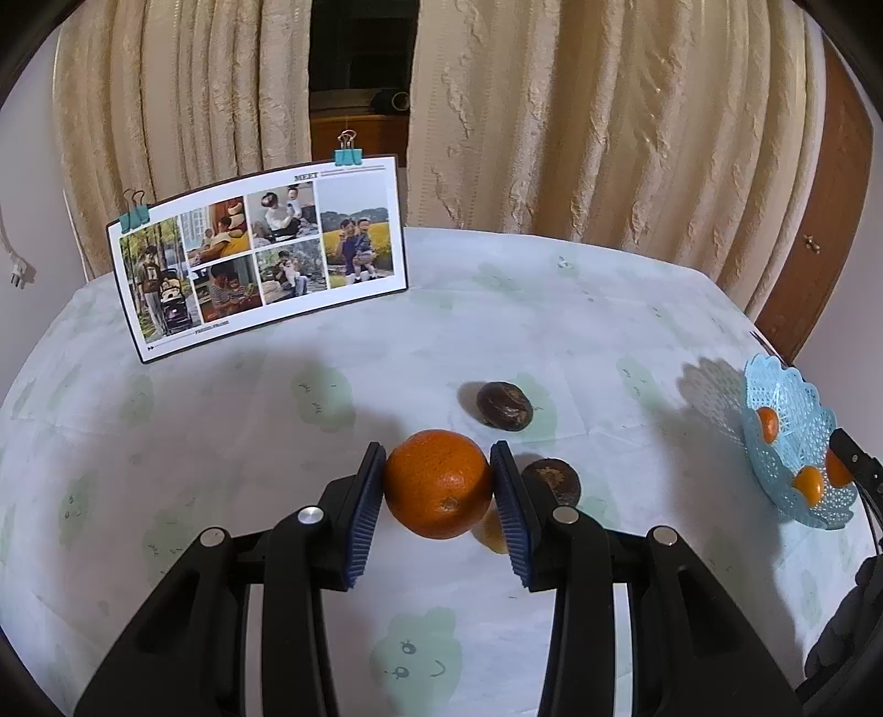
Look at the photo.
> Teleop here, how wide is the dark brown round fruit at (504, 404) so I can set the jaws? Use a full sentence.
The span of the dark brown round fruit at (504, 404) from edge to edge is 3.9 cm.
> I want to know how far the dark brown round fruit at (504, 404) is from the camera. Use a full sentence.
The z-distance from the camera to the dark brown round fruit at (504, 404) is 21.6 cm.
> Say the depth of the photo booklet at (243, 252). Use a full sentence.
The range from the camera to the photo booklet at (243, 252) is 25.8 cm.
